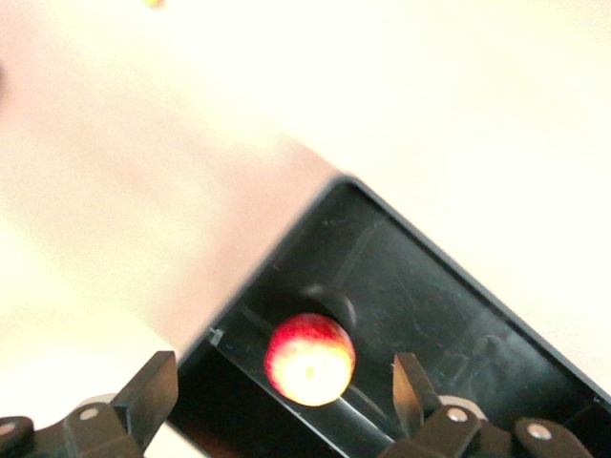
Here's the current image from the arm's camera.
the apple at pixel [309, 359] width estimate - 7.3 cm
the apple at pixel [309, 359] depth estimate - 29.3 cm
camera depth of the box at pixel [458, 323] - 33.4 cm
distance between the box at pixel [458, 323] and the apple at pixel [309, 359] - 14.3 cm
